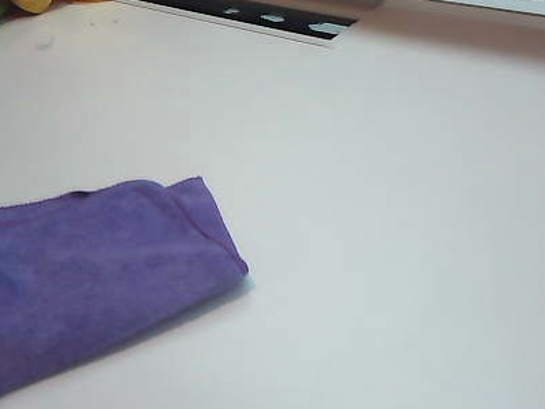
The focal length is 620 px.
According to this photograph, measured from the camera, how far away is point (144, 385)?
1.122ft

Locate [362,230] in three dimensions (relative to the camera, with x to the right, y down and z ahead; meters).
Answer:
(0.062, 0.018, 0.425)

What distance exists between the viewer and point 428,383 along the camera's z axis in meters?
0.324

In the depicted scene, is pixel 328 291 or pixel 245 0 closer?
pixel 328 291

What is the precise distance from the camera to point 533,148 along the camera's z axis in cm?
47.8

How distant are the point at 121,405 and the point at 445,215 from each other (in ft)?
0.798

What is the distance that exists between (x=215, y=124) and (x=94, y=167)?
114 mm

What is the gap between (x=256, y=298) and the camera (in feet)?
1.262

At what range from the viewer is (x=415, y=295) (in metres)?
0.373

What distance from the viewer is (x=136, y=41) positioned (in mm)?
735

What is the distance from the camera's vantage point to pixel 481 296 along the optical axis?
36.7 centimetres

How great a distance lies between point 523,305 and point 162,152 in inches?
12.28

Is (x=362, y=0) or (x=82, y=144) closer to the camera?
(x=82, y=144)

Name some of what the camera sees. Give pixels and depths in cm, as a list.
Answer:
- cloth [80,277]: 38.5 cm

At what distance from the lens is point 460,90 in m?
0.561

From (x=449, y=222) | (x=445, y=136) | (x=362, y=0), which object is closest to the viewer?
(x=449, y=222)

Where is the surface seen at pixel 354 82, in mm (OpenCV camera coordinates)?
(79, -118, 595)

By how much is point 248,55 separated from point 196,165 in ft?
0.692
